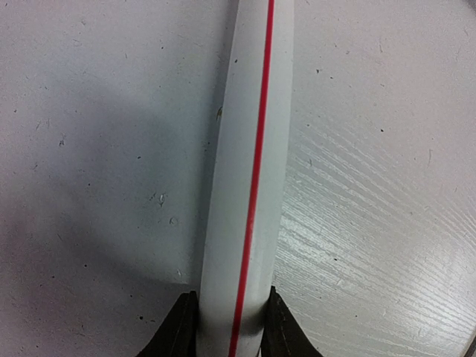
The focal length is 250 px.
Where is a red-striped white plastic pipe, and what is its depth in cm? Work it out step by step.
Pixel: (250, 166)
Endpoints: (214, 174), (282, 183)
Size in pixels = √((282 − 214)² + (183 − 174)²) = 69 px
Real size ≈ 2.7 cm
Depth = focal length × real size ÷ size in pixels = 250 × 2.7 ÷ 69 = 9.8 cm
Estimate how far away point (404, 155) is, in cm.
10.8
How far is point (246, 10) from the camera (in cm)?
10.4
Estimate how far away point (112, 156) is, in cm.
9.7
